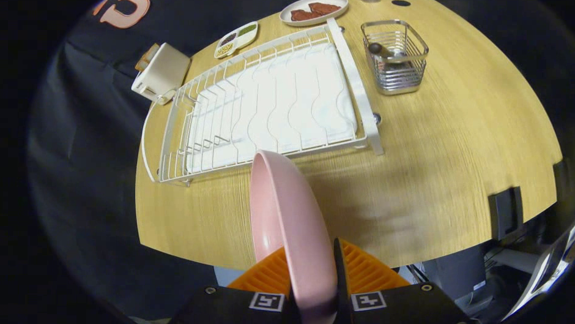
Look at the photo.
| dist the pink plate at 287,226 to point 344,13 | 55.7 centimetres |
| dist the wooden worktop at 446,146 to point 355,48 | 27.1 centimetres |
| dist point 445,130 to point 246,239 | 36.8 centimetres |
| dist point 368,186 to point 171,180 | 34.3 centimetres |
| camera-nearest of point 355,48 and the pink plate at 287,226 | the pink plate at 287,226 |
